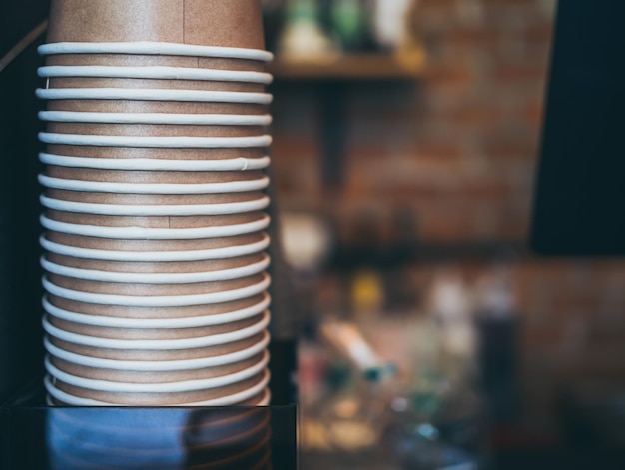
how far the blurred bottle at pixel 497,344 from the white cup rim at pixel 153,73
a: 1.924m
b: 0.757m
c: 1.207m
Answer: c
Compare the paper cup lip at pixel 155,49 with the blurred bottle at pixel 497,344 and say which is bigger.
a: the paper cup lip
b: the blurred bottle
Answer: b
Who's closer to the camera, the brown paper cup at pixel 156,221 or the blurred bottle at pixel 497,344?
a: the brown paper cup
b: the blurred bottle
Answer: a
